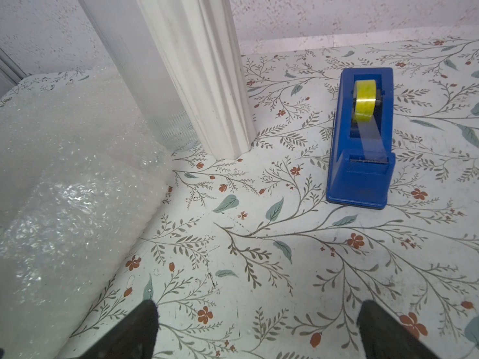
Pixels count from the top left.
Is the gripper's horizontal pixel coordinate larger or smaller than the blue tape dispenser seen at (362, 161)'s, when x is measured from the right edge of the camera image? Answer: Larger.
Would cropping away the right half of this picture keep the blue tape dispenser seen at (362, 161) in view? Answer: No.
